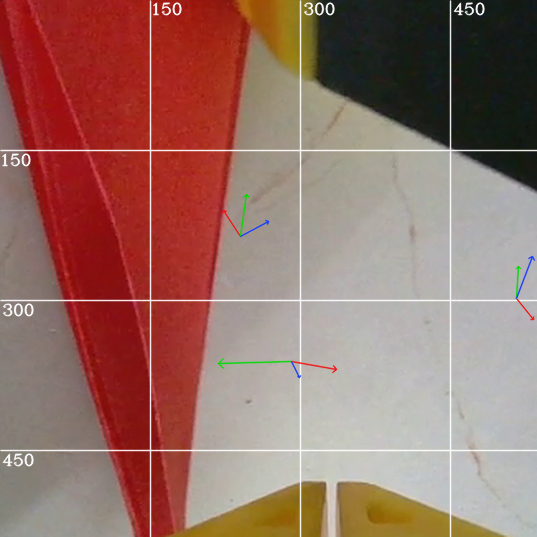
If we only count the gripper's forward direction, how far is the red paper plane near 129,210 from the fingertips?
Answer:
Looks like 0.019 meters.
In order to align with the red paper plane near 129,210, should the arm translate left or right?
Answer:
Left, I think.
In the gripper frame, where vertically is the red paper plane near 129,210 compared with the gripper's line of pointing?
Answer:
Moving 0.040 meters up aligns it.
